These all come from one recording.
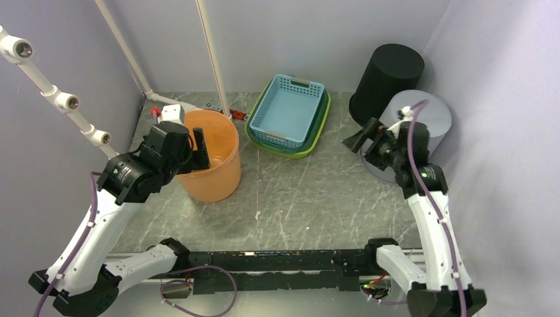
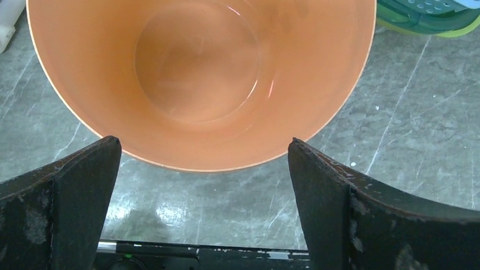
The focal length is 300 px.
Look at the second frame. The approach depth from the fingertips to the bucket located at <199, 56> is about 25.7 cm.
